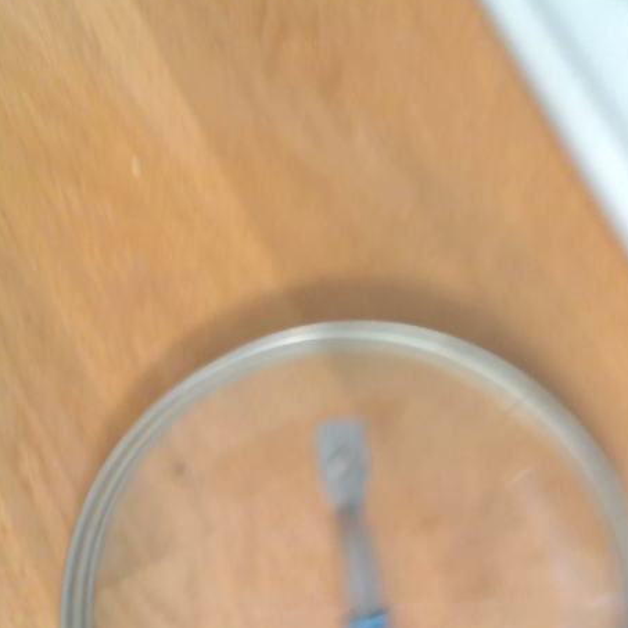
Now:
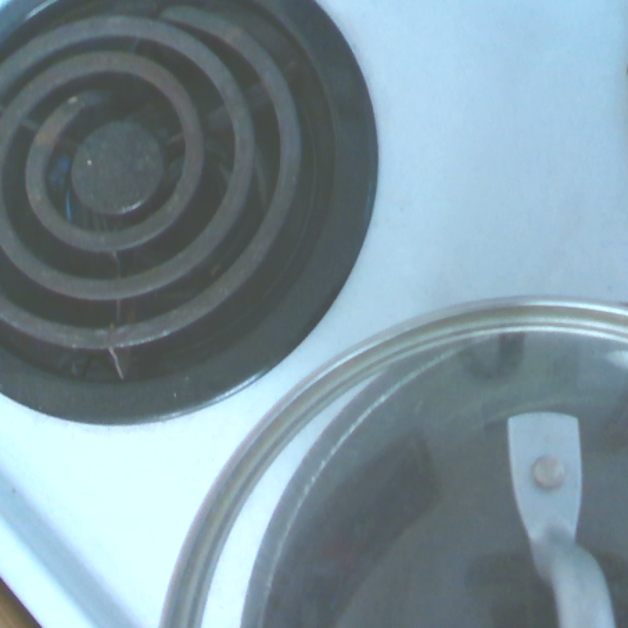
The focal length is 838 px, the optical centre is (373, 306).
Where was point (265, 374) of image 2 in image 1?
out of view
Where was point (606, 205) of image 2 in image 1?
out of view
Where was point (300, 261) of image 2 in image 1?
out of view
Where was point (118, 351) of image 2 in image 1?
out of view
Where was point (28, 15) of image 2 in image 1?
out of view
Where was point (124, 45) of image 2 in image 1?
out of view
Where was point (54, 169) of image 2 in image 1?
out of view
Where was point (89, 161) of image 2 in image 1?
out of view
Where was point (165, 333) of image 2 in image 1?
out of view
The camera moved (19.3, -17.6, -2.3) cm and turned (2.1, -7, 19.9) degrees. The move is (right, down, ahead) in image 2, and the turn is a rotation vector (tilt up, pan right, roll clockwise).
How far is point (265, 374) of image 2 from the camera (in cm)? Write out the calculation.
Match in image 1: out of view, so can't triangulate
Estimated depth ≈ 29.3 cm
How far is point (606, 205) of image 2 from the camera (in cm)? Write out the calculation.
Match in image 1: out of view, so can't triangulate
Estimated depth ≈ 28.5 cm
